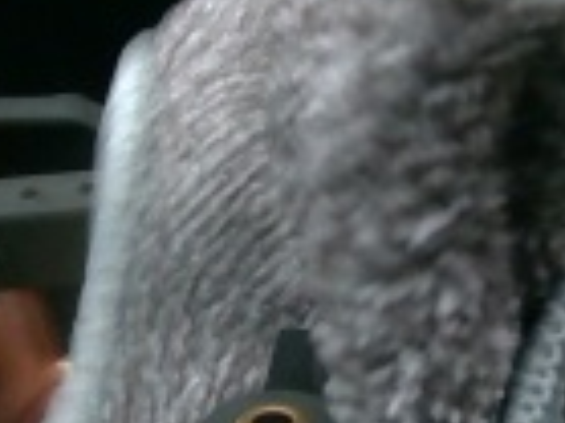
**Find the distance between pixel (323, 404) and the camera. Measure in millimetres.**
78

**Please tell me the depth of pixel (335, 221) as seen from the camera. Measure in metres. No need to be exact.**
0.07

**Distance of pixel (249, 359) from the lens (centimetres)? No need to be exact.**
10

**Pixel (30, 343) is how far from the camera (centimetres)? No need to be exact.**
20

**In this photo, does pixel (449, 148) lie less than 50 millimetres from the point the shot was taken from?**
no

